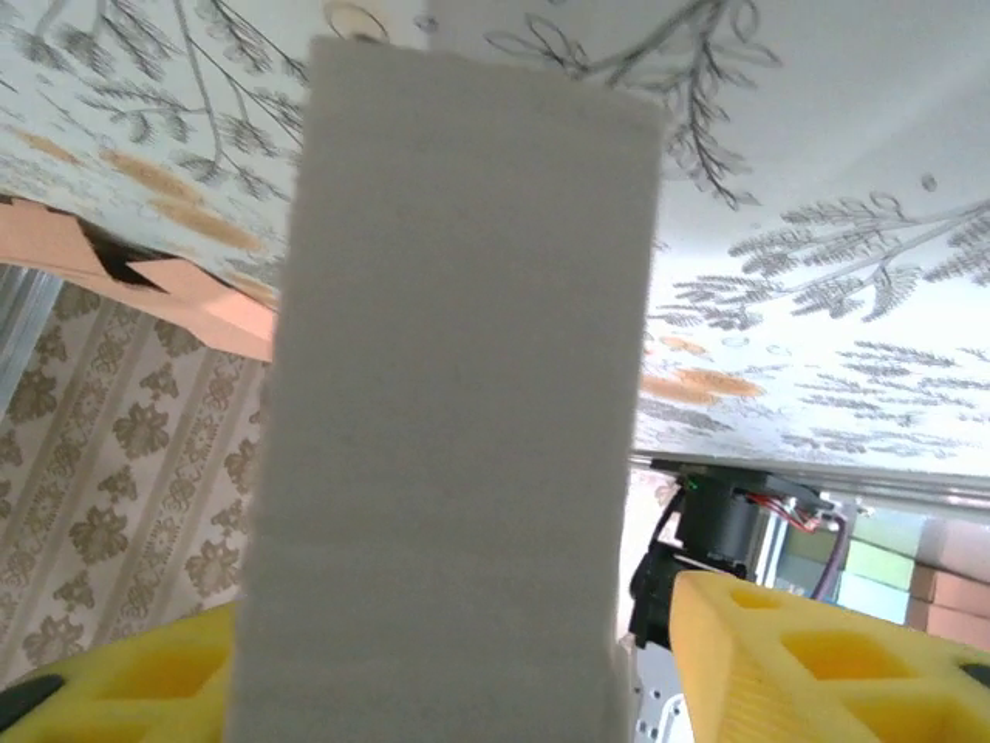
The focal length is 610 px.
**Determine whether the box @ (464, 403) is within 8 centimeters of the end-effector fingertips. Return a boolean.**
True

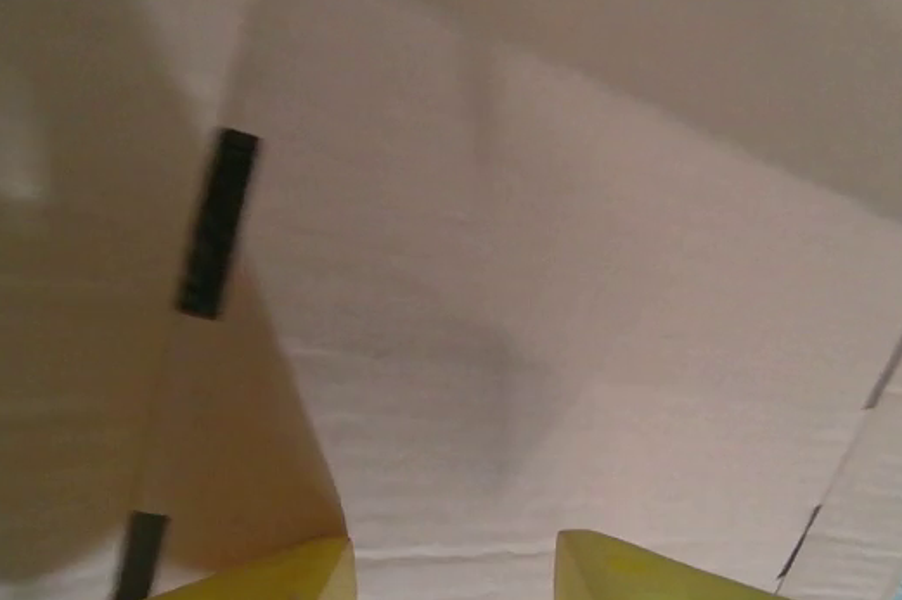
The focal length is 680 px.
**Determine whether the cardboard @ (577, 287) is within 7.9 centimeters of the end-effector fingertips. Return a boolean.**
True

